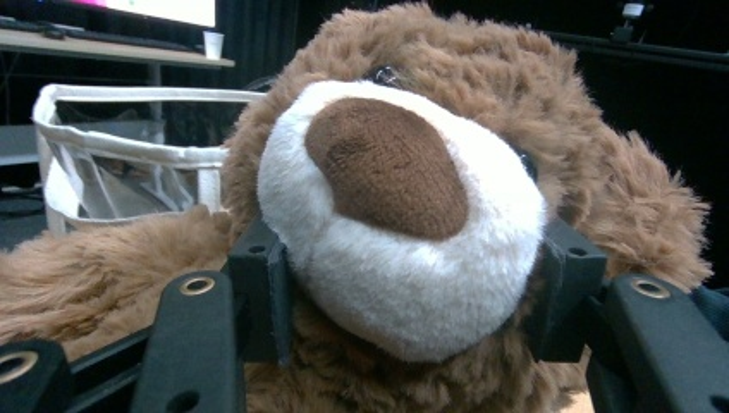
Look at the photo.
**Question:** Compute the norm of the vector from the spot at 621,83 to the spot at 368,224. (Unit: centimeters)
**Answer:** Around 130.5 cm, point to point.

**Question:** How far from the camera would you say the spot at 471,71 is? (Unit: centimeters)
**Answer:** Its depth is about 9.4 cm.

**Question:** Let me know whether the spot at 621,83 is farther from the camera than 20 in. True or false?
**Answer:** True.

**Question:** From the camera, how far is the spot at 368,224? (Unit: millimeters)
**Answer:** The depth is 77 mm.

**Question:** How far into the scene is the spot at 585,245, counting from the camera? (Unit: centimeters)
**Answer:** The depth is 8.0 cm.

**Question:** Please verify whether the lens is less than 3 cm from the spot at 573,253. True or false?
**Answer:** False.

